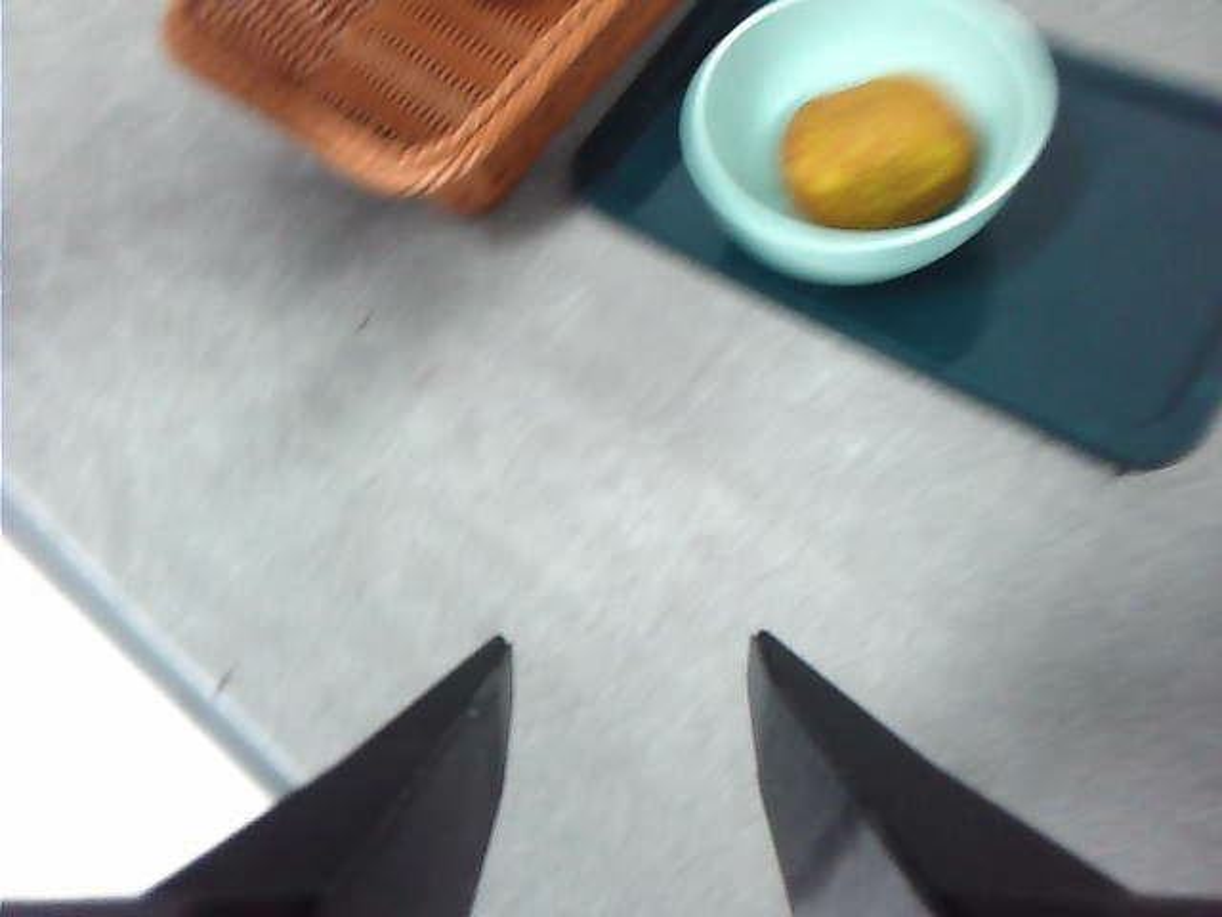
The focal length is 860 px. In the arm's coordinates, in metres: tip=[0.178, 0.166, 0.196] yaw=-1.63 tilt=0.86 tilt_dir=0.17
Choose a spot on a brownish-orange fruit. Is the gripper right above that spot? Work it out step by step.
Brownish-orange fruit: at (881, 151)
Spot straight below the gripper: (761, 785)
Error right in the picture ~ 0.060 m
Error up in the picture ~ 0.206 m
Picture right, in the arm's axes = (cos(yaw), sin(yaw)) = (cos(-1.63), sin(-1.63)) = (-0.059, -0.998)
Picture up, in the arm's axes = (-sin(yaw), cos(yaw)) = (0.998, -0.059)
Move = error right * picture right + error up * picture up = 0.060 * (-0.059, -0.998) + 0.206 * (0.998, -0.059) = (0.202, -0.072) m
Goal = tip + move = (0.178, 0.166) + (0.202, -0.072) = (0.380, 0.094) m
Length of the move = sqrt(0.202**2 + (-0.072)**2) = 0.214 m
Lined up (within 0.02 m)? 0.214 >= 0.02, so no
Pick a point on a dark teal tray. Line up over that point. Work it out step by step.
Dark teal tray: at (1075, 316)
Spot straight below the gripper: (761, 785)
Error right in the picture ~ 0.124 m
Error up in the picture ~ 0.160 m
Picture right, in the arm's axes = (cos(yaw), sin(yaw)) = (cos(-1.63), sin(-1.63)) = (-0.059, -0.998)
Picture up, in the arm's axes = (-sin(yaw), cos(yaw)) = (0.998, -0.059)
Move = error right * picture right + error up * picture up = 0.124 * (-0.059, -0.998) + 0.160 * (0.998, -0.059) = (0.152, -0.133) m
Goal = tip + move = (0.178, 0.166) + (0.152, -0.133) = (0.330, 0.033) m
Length of the move = sqrt(0.152**2 + (-0.133)**2) = 0.202 m
Lined up before the move (within 0.02 m)? 0.202 >= 0.02, so no
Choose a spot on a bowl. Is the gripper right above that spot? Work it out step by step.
Bowl: at (799, 48)
Spot straight below the gripper: (761, 785)
Error right in the picture ~ 0.036 m
Error up in the picture ~ 0.267 m
Picture right, in the arm's axes = (cos(yaw), sin(yaw)) = (cos(-1.63), sin(-1.63)) = (-0.059, -0.998)
Picture up, in the arm's axes = (-sin(yaw), cos(yaw)) = (0.998, -0.059)
Move = error right * picture right + error up * picture up = 0.036 * (-0.059, -0.998) + 0.267 * (0.998, -0.059) = (0.264, -0.052) m
Goal = tip + move = (0.178, 0.166) + (0.264, -0.052) = (0.442, 0.114) m
Length of the move = sqrt(0.264**2 + (-0.052)**2) = 0.269 m
Lined up (within 0.02 m)? 0.269 >= 0.02, so no
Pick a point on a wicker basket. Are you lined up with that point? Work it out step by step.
Wicker basket: at (422, 96)
Spot straight below the gripper: (761, 785)
Error right in the picture ~ -0.141 m
Error up in the picture ~ 0.310 m
Picture right, in the arm's axes = (cos(yaw), sin(yaw)) = (cos(-1.63), sin(-1.63)) = (-0.059, -0.998)
Picture up, in the arm's axes = (-sin(yaw), cos(yaw)) = (0.998, -0.059)
Move = error right * picture right + error up * picture up = -0.141 * (-0.059, -0.998) + 0.310 * (0.998, -0.059) = (0.318, 0.122) m
Goal = tip + move = (0.178, 0.166) + (0.318, 0.122) = (0.496, 0.288) m
Length of the move = sqrt(0.318**2 + 0.122**2) = 0.341 m
Lined up (within 0.02 m)? 0.341 >= 0.02, so no
